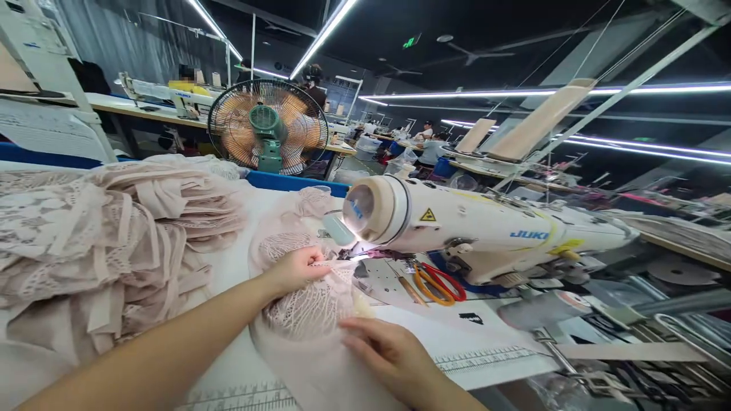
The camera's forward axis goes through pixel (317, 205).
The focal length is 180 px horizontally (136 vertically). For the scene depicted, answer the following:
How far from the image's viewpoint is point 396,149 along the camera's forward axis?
417.0 cm

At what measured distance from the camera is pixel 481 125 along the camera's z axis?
46.0 cm

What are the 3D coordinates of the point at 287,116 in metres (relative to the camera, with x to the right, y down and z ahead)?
(-0.132, -0.518, 0.788)

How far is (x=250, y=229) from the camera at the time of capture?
381 millimetres

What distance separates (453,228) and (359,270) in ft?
0.72

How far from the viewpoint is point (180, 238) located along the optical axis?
262 mm

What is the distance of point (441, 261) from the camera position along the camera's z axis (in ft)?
1.45

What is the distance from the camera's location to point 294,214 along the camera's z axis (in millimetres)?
442

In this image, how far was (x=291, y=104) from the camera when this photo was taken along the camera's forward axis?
31.17 inches

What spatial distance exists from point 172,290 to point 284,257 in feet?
0.48

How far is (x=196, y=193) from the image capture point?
308mm

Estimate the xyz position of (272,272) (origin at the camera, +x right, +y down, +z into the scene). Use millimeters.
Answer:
(-58, 116, 233)

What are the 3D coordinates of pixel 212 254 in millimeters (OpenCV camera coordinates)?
(-180, 113, 309)

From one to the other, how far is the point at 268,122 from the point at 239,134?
0.23 meters

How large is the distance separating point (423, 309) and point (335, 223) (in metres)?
0.26

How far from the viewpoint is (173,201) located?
265mm

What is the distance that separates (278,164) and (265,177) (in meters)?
0.09

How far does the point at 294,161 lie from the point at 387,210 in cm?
76.7
